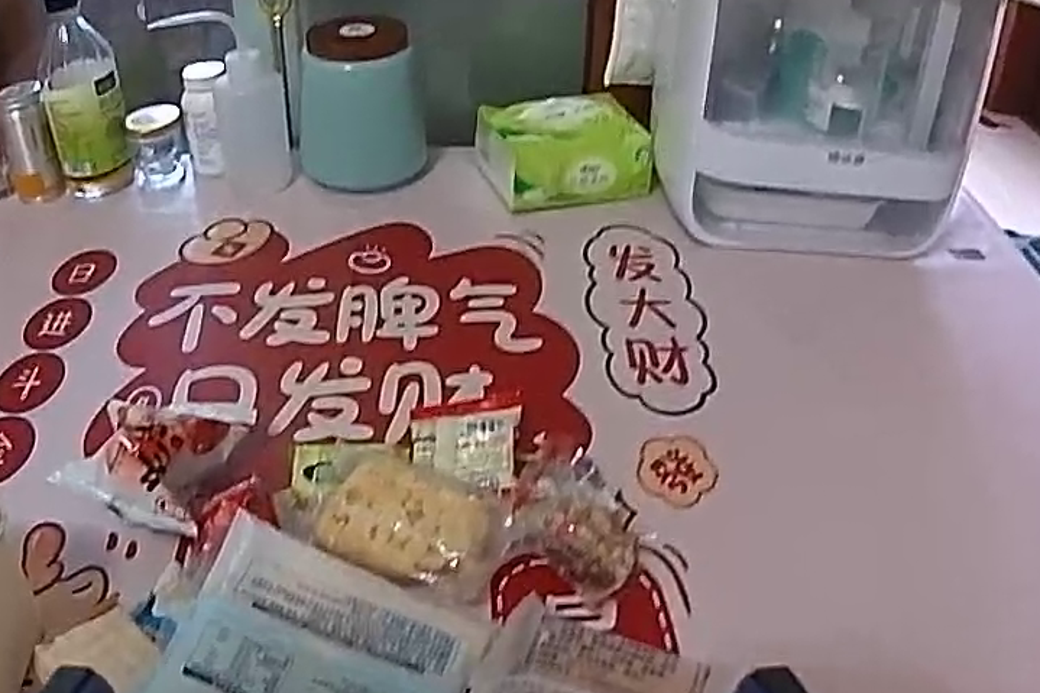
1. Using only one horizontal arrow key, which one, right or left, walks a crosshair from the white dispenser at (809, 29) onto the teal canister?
Left.
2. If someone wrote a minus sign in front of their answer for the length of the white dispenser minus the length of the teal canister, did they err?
Yes.
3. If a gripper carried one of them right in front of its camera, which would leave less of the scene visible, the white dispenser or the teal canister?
The white dispenser.
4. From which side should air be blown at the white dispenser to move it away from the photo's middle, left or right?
Left.
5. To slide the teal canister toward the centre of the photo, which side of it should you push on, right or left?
Left.
